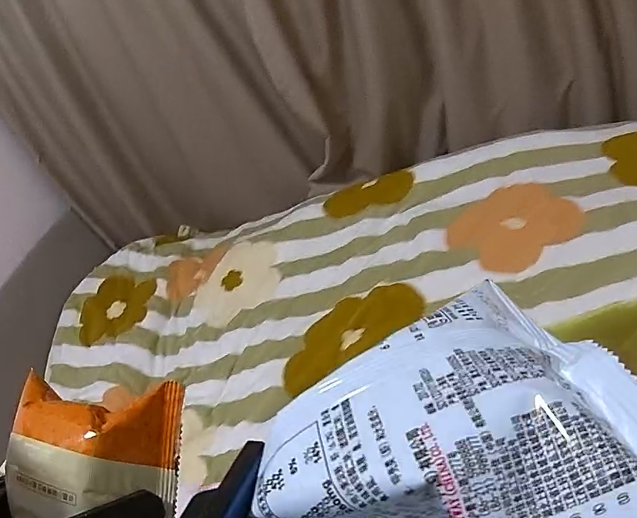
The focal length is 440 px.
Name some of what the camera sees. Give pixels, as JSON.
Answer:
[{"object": "orange bag", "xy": [96, 442]}]

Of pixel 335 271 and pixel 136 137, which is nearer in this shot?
pixel 335 271

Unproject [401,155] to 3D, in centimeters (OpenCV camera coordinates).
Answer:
(24.4, -32.1, 131.3)

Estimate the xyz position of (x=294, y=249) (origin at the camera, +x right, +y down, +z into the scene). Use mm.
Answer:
(-61, -25, 1109)

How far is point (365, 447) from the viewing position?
79 mm

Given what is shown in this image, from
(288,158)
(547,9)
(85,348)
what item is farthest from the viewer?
(288,158)

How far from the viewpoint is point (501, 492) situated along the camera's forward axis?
64 millimetres

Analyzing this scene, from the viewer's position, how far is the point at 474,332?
0.093 m

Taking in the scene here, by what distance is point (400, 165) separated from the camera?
133.5 cm

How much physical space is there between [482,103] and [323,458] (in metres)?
1.265

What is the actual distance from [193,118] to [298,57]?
1.491 feet

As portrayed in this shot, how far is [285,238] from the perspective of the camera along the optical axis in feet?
3.816

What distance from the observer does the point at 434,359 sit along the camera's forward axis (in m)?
0.089

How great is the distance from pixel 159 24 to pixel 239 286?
0.884m

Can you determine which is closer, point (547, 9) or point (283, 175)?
point (547, 9)

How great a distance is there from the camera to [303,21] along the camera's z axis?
1087 mm

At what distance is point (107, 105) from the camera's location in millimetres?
1409

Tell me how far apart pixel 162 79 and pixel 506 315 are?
4.829 feet
